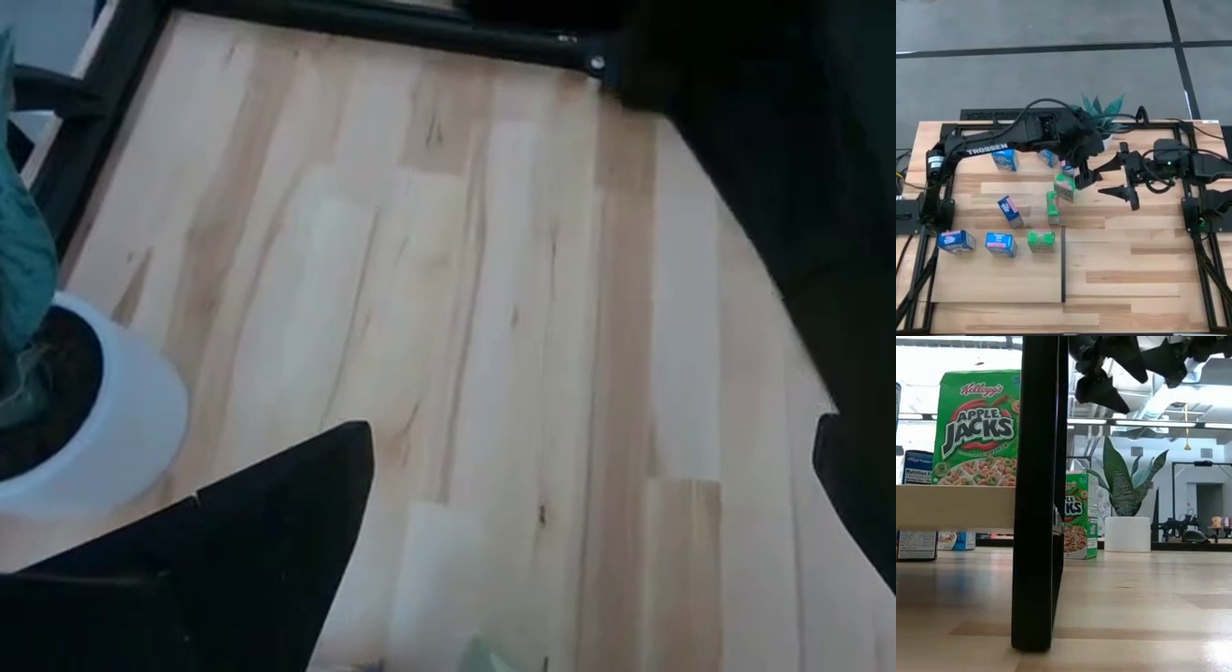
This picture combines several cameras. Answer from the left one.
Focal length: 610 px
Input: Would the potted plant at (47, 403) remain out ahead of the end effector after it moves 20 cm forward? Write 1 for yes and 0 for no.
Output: 0
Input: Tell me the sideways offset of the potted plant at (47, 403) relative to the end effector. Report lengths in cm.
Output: Left: 22.1 cm
